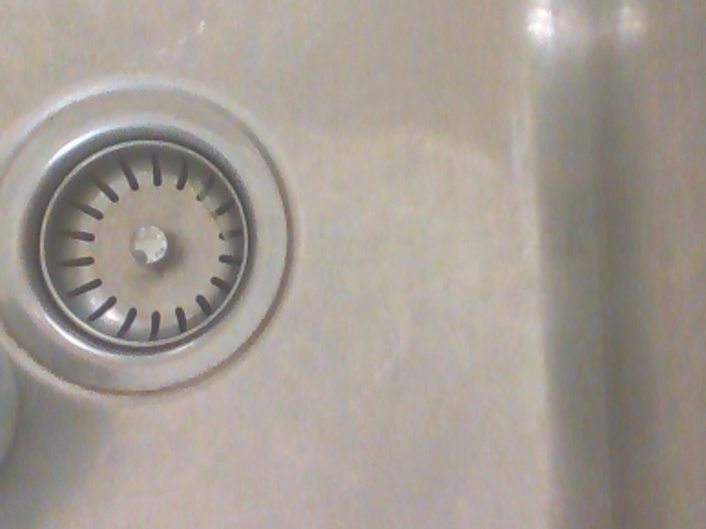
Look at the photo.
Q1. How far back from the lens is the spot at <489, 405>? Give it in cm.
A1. It's roughly 32.1 cm from the lens.

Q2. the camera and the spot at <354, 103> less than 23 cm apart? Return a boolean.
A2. False

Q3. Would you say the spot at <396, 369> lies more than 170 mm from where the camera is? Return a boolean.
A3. True

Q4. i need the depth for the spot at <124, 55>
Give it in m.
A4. Roughly 0.331 m from the viewpoint.

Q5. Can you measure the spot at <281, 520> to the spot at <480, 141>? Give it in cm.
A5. Approximately 12.4 cm.

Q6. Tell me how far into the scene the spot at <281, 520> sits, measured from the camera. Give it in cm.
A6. Maybe 32.0 cm.

